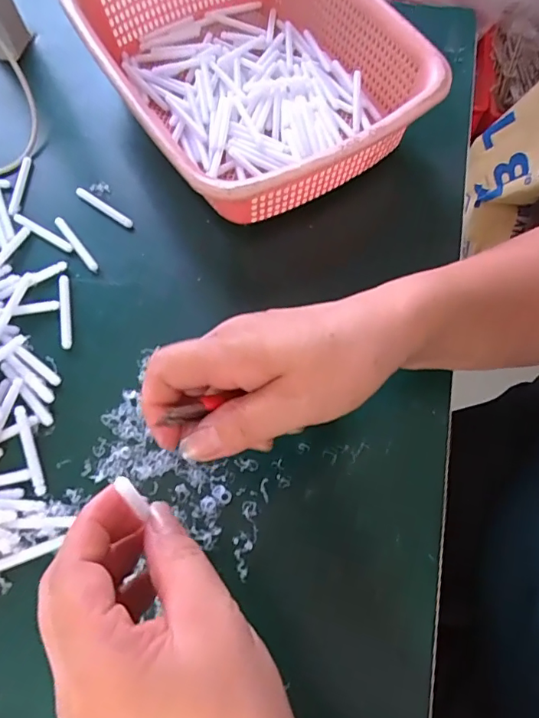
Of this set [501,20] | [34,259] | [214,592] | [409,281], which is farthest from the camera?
[501,20]

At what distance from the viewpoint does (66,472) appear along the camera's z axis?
0.334 meters

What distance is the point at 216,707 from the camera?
0.625 ft

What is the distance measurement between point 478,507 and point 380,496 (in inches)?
5.76

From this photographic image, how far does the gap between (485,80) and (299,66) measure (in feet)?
3.434

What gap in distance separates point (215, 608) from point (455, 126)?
1.312 ft

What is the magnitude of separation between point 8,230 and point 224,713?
0.362 m

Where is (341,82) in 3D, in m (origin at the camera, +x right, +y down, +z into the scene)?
(0.065, -0.247, 0.427)

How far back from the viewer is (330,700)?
0.923ft

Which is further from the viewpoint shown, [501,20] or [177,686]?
[501,20]

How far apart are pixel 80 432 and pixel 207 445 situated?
141mm

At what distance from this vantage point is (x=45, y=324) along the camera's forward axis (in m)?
0.370

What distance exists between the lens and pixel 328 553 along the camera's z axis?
1.015 ft

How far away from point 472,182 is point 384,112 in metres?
0.893

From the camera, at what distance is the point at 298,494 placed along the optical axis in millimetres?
322

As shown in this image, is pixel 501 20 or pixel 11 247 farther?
pixel 501 20

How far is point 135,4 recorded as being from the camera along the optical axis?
440 millimetres

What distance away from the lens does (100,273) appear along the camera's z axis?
385 millimetres

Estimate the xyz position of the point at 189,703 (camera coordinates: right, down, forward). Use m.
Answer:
(-0.028, 0.122, 0.189)

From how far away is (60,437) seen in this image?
0.343m

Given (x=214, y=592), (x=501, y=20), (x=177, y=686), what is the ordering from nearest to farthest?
(x=177, y=686)
(x=214, y=592)
(x=501, y=20)

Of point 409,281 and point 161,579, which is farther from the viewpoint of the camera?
point 409,281

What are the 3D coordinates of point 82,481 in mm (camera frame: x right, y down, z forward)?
(-119, 77, 331)
